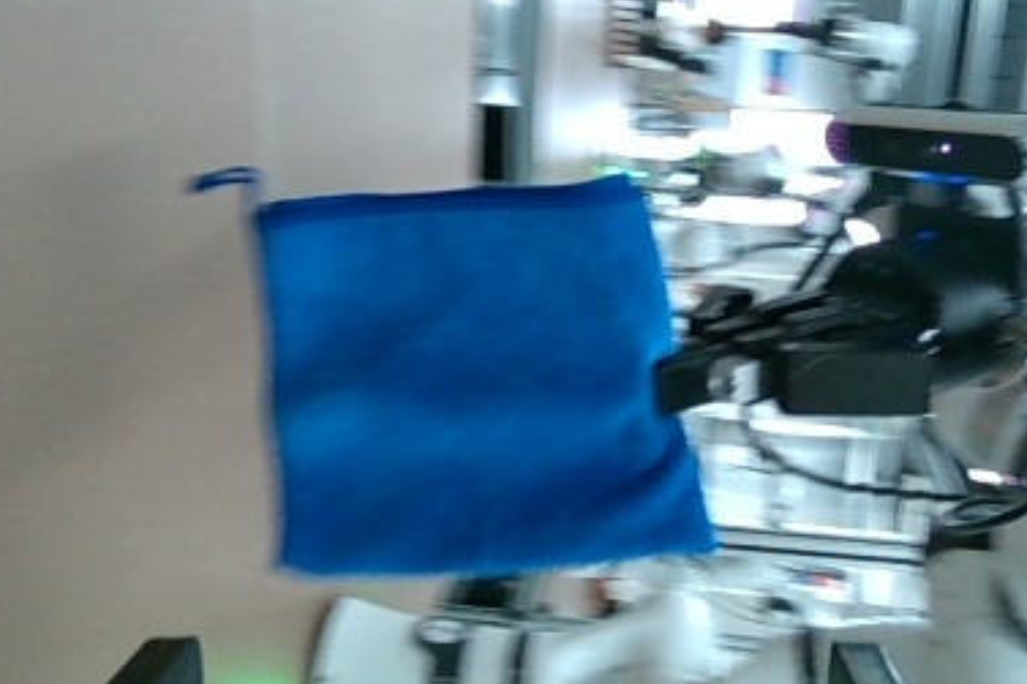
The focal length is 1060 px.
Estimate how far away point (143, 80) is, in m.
0.637
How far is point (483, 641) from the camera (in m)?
1.008
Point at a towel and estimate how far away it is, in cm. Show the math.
Location: (469, 336)
Edge pixels: (470, 189), (497, 572)
Size in pixels = √((497 - 470)² + (572 - 189)²) = 384 px
True size ≈ 14.0 cm
Depth = focal length · true size / size in pixels = 1060 · 14.0 / 384 = 38.6 cm
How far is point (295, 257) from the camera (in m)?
0.379
